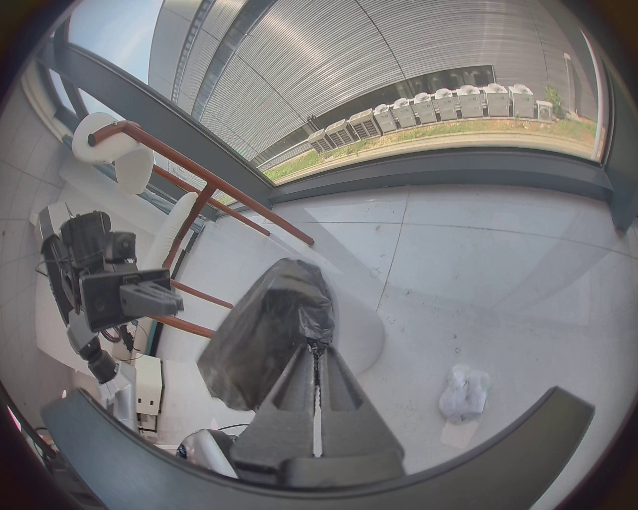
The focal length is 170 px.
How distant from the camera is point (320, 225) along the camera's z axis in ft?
2.169

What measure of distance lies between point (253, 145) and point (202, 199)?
0.487 m

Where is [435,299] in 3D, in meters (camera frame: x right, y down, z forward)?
(0.248, 0.095, 0.319)

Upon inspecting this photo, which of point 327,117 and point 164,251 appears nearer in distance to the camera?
point 164,251

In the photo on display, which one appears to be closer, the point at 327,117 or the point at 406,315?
the point at 406,315

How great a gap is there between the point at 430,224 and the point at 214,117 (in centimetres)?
95.0

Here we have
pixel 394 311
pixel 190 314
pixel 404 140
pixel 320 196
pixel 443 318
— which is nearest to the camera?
pixel 443 318

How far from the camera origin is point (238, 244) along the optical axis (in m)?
1.117

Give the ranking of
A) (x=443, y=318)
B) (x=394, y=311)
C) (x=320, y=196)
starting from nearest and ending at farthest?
(x=443, y=318)
(x=394, y=311)
(x=320, y=196)

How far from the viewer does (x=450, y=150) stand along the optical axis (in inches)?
14.55

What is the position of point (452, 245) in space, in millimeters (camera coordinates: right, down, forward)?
(309, -24, 337)

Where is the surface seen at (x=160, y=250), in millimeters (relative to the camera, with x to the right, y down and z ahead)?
(-355, -10, 304)

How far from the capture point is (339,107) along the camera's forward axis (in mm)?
425

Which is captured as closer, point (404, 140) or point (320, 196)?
point (404, 140)

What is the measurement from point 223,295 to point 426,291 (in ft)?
3.391

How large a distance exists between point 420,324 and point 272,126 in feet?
2.624

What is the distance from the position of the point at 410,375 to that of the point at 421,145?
0.602 meters

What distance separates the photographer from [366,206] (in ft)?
1.825

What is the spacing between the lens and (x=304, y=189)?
0.766 m

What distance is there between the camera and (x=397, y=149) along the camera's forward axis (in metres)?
0.469

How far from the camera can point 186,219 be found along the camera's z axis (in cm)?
39.4

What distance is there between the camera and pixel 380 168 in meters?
0.520

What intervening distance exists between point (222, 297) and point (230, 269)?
0.599 feet
